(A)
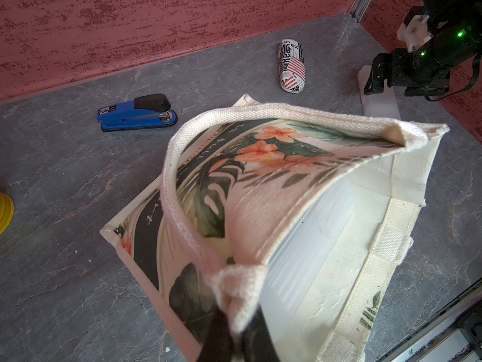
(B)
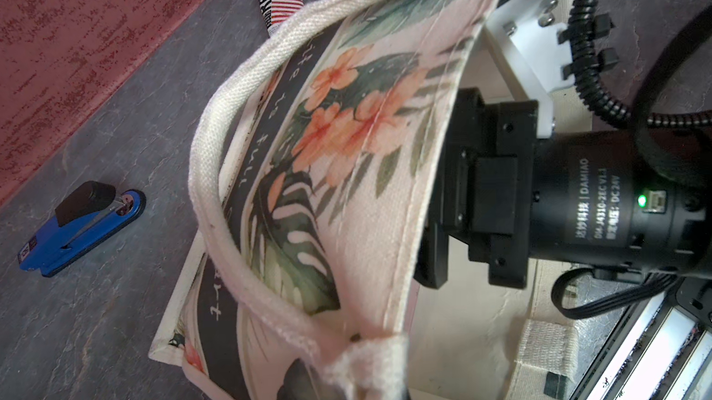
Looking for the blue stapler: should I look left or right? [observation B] left
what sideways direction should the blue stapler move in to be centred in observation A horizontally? right
